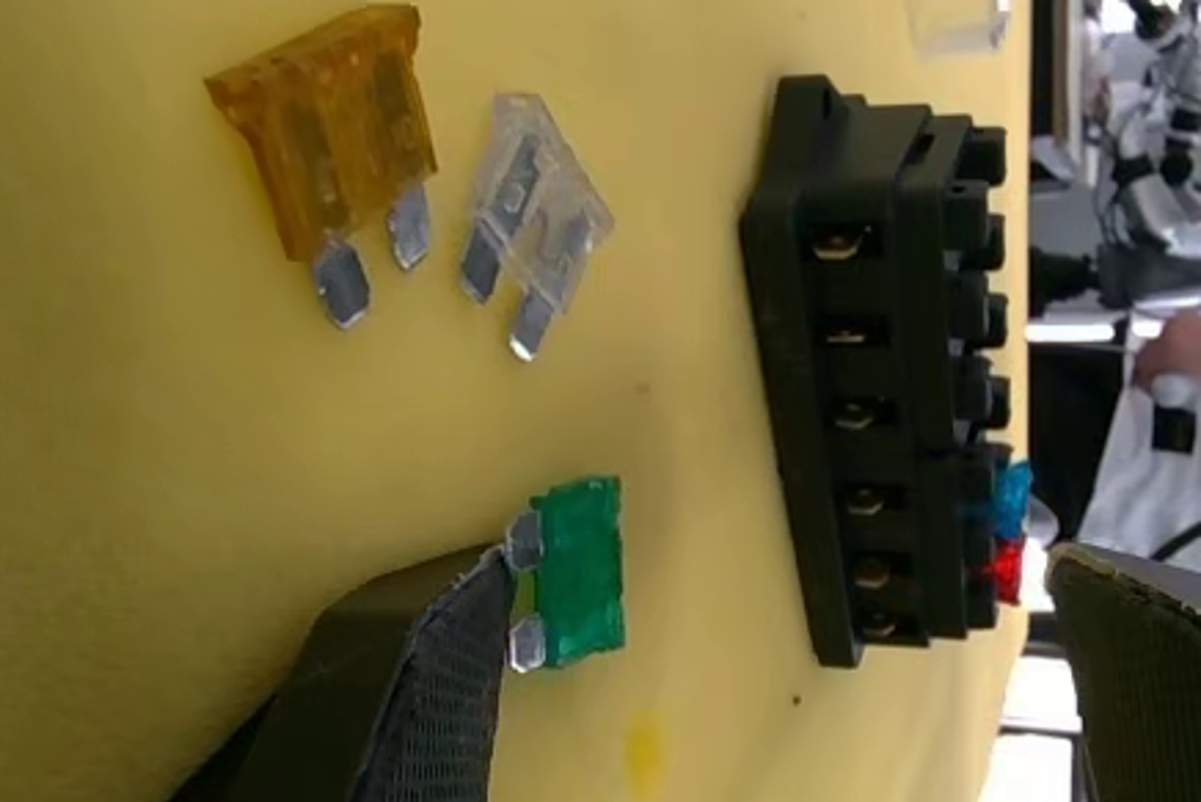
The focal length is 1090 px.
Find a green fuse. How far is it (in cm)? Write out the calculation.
Location: (560, 544)
Edges: (560, 485), (569, 666)
Span in the image = sqrt((569 - 560)**2 + (666 - 485)**2) = 181 px
True span ~ 1.8 cm
Distance from the camera = focal length * true span / span in the image = 1090 * 1.8 / 181 = 10.8 cm
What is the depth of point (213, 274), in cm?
7.3
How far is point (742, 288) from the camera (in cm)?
16.2
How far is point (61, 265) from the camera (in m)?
0.063
